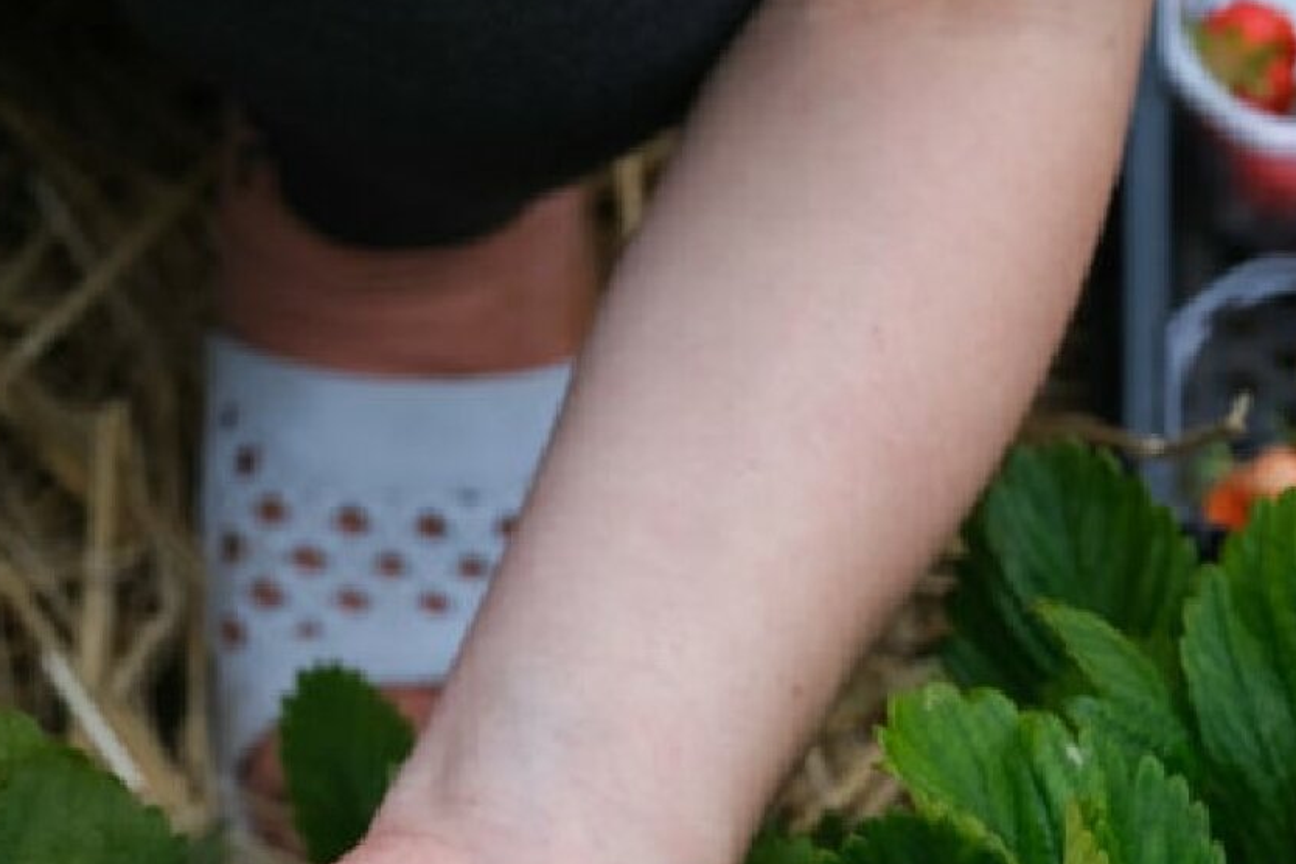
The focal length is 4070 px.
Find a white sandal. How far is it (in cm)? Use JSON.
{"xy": [353, 522], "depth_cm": 112.9}
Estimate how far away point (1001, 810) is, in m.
0.661
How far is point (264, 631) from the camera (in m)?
1.112
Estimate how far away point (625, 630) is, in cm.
75.6
